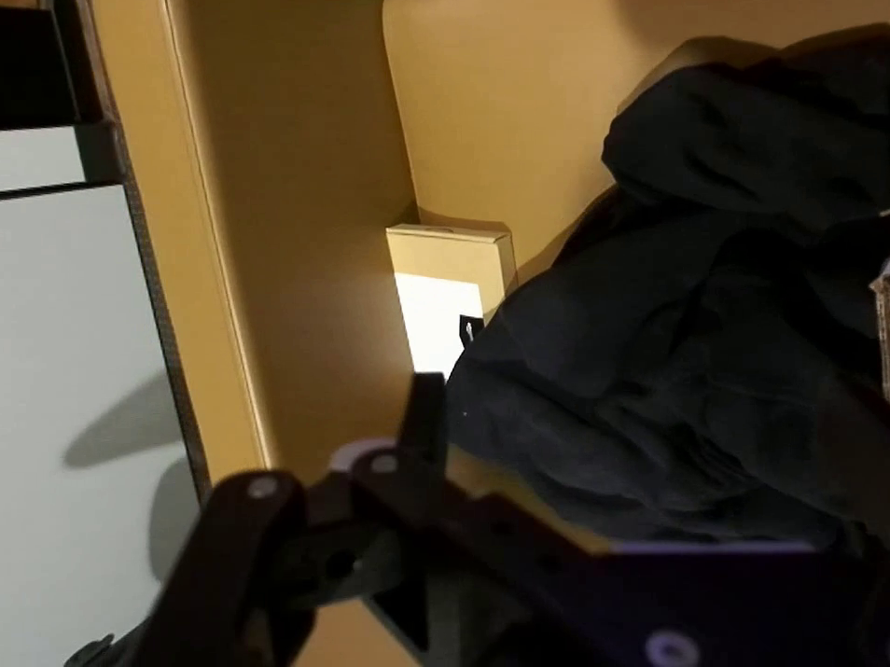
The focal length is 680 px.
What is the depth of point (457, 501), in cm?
10.0
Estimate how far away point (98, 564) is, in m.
1.798
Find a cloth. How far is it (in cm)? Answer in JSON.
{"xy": [646, 374], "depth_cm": 54.0}
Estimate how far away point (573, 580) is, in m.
0.081
